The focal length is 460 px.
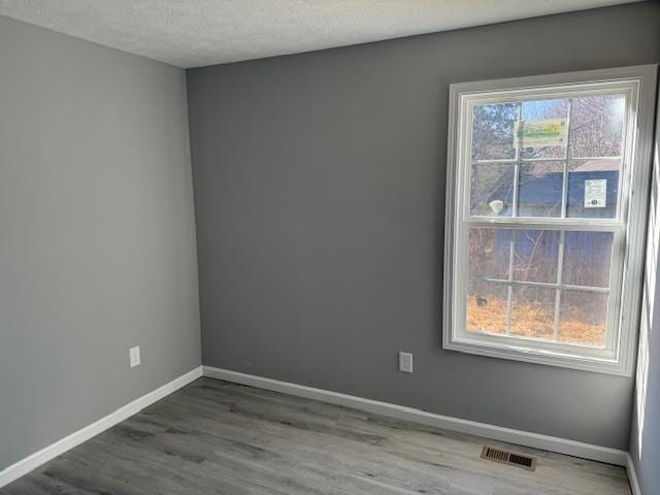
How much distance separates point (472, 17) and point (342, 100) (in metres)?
0.87

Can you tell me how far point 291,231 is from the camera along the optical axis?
10.3ft

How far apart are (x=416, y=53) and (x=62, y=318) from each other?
2.49 metres

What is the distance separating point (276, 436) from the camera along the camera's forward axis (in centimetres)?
276

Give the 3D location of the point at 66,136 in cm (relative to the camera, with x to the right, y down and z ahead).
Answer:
(-145, -61, 254)

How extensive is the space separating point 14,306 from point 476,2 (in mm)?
2693

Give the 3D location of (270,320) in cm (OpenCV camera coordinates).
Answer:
(-43, 52, 330)

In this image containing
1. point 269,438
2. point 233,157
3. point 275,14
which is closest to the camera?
point 275,14

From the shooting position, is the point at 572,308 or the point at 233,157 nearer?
the point at 572,308

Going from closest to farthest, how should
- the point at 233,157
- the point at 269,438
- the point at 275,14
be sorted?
1. the point at 275,14
2. the point at 269,438
3. the point at 233,157

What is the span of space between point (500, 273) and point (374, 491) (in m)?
1.34

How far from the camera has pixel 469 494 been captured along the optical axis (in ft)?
7.30

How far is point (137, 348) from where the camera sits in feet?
10.0

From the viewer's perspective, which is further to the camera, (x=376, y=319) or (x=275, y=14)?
(x=376, y=319)

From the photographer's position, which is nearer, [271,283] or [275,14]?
[275,14]

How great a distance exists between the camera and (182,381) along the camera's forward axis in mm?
3430

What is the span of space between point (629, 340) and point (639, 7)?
1594mm

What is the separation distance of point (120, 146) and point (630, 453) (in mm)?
3337

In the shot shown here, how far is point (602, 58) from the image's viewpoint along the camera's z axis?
2232 millimetres

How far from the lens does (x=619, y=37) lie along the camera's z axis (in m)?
2.20

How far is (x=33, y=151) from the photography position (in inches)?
93.7

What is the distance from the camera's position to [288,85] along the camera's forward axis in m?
3.01

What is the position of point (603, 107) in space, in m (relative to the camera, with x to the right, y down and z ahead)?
(1.37, -0.70, 2.31)
